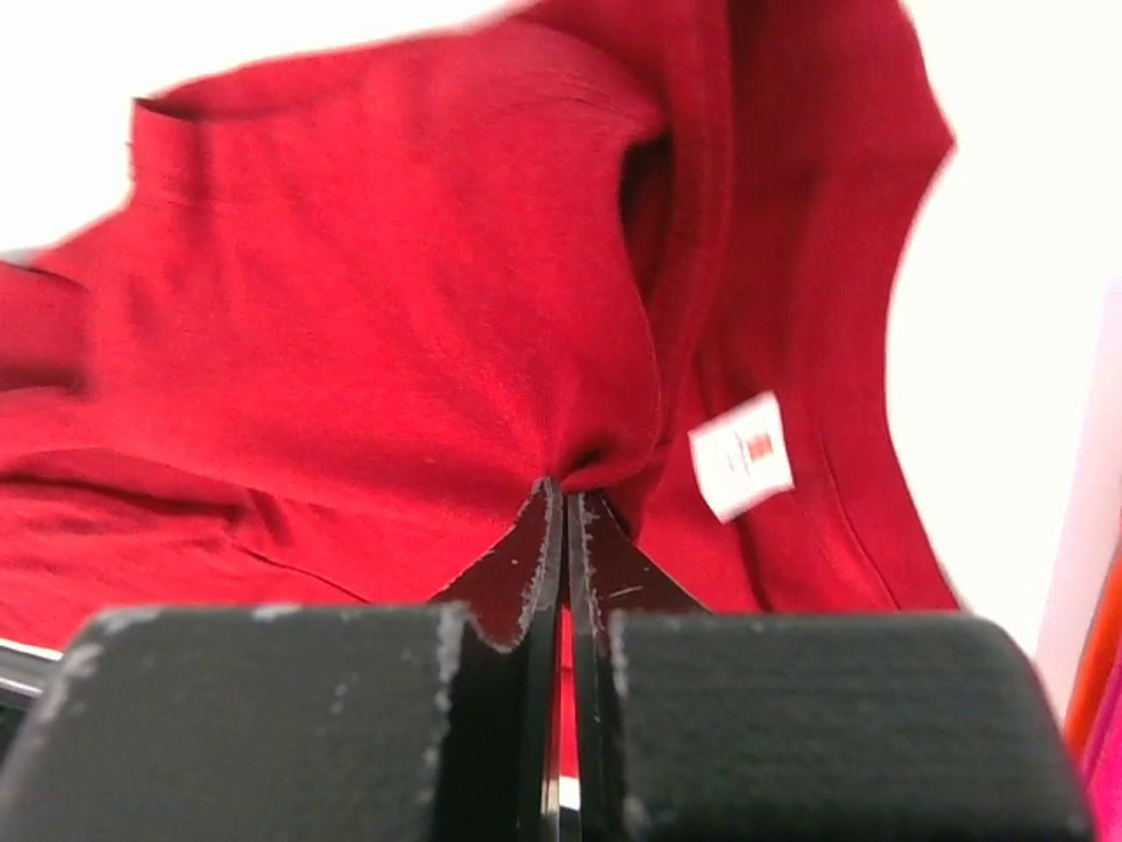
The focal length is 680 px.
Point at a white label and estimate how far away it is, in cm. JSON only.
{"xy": [742, 453], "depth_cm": 19.3}
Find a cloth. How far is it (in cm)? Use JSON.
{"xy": [405, 299], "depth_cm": 19.0}
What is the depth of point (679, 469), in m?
0.198
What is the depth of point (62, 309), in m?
0.275
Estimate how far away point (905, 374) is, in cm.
17.2
